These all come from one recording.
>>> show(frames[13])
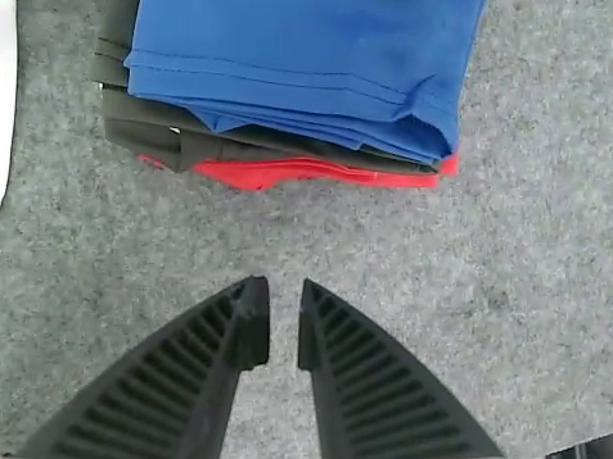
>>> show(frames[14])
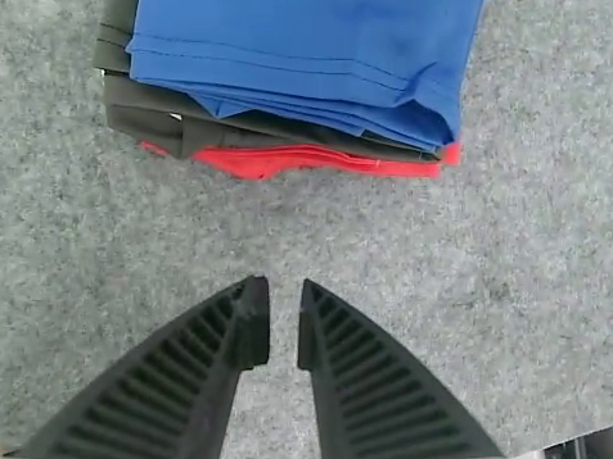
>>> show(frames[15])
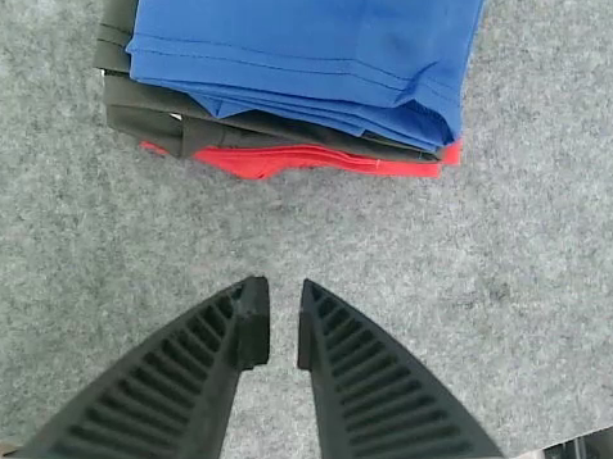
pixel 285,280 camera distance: 29.9 cm
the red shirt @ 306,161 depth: 27.1 cm
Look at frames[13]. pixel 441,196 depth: 31.8 cm
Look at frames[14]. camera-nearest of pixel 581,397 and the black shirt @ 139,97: The black shirt @ 139,97
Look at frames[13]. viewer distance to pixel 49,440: 8.5 cm
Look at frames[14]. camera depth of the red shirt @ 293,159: 27.1 cm
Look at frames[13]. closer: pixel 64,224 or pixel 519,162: Pixel 64,224
